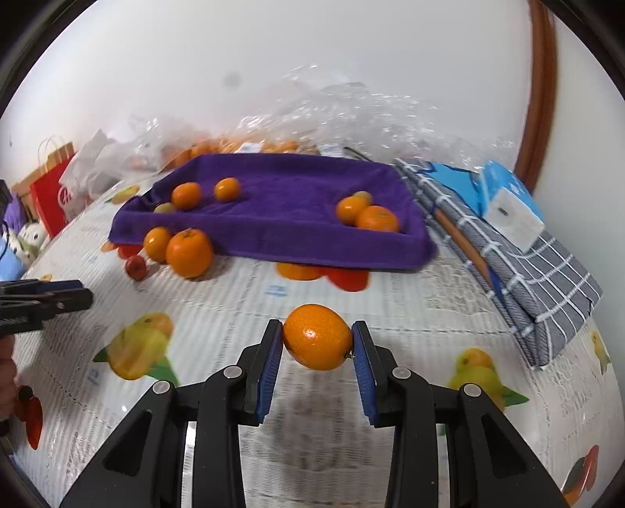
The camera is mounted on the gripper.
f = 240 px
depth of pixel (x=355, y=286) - 7.8 in
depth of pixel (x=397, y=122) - 15.9 in
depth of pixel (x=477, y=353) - 5.8 in
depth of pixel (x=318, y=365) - 4.1 in
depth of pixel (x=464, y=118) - 15.5 in
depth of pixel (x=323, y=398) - 4.9 in
